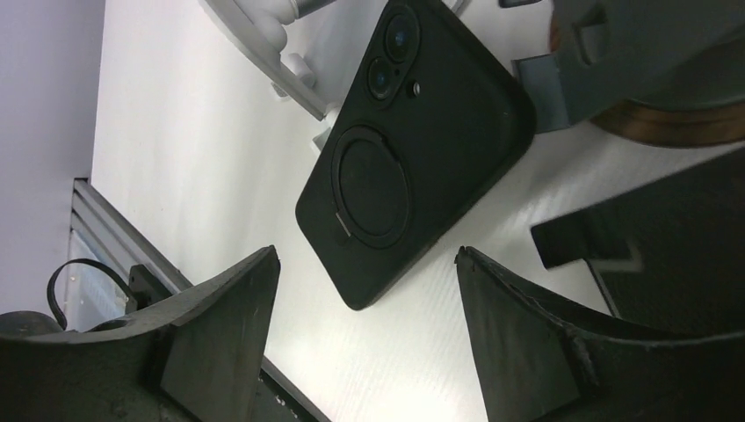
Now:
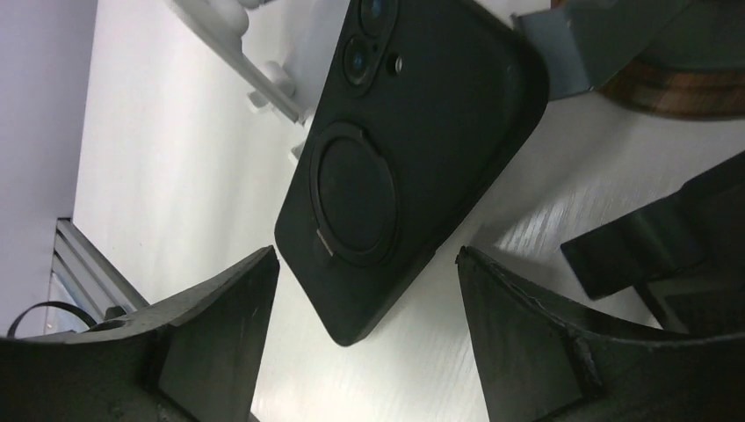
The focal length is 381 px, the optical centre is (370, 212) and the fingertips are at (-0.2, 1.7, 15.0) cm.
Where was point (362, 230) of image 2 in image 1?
[377, 218]
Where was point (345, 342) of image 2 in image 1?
[357, 307]
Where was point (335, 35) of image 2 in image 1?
[361, 50]
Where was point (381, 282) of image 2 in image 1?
[391, 262]
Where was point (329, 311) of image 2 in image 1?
[344, 281]
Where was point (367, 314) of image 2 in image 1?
[378, 286]
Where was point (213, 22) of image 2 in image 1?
[256, 40]
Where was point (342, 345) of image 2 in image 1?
[354, 309]
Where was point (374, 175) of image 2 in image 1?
[390, 175]
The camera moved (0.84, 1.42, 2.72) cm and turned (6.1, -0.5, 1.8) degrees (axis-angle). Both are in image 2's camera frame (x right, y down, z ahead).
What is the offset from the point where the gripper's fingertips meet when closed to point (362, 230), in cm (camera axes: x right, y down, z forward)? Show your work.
Same point in image 1: (377, 218)
Lens distortion: small
Corrected for the turn = (377, 218) rotated by (-6.1, 0.5, -1.8) degrees = (381, 259)
Parallax in y = 259 - 230 = 29 px
Pixels from centre = 259 - 212 = 47 px
Depth = (focal length * move down - pixels from centre * move ahead) / parallax = (381 * 1.42 - 47 * 2.72) / 29 = (541.02 - 127.84) / 29 = 413.18 / 29 = 14.2 cm
Right of the camera = (x - centre x) * depth / focal length = (362 - 370) * 14.2 / 381 = -0.3 cm
Down from the camera = (y - centre y) * depth / focal length = (230 - 212) * 14.2 / 381 = 0.7 cm
From the fingertips = (right, down, depth) - fingertips = (-0.3, 0.7, 14.2) - (-0.2, 1.7, 15.0) = (-0.1, -1.0, -0.8) cm
Between the fingers? maybe
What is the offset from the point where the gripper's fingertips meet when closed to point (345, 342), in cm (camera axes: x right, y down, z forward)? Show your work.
Same point in image 1: (357, 307)
Lens distortion: small
Corrected for the turn = (357, 307) rotated by (-6.1, 0.5, -1.8) degrees = (364, 352)
Parallax in x = 364 - 345 = 19 px
Pixels from centre = 364 - 370 = -6 px
Depth = (focal length * move right - pixels from centre * move ahead) / parallax = (381 * 0.84 - (-6) * 2.72) / 19 = (320.04 - (-16.32)) / 19 = 336.36 / 19 = 17.7 cm
Right of the camera = (x - centre x) * depth / focal length = (345 - 370) * 17.7 / 381 = -1.2 cm
Down from the camera = (y - centre y) * depth / focal length = (342 - 212) * 17.7 / 381 = 6.0 cm
From the fingertips = (right, down, depth) - fingertips = (-1.2, 6.0, 17.7) - (-0.2, 1.7, 15.0) = (-1.0, 4.3, 2.7) cm
Between the fingers? no
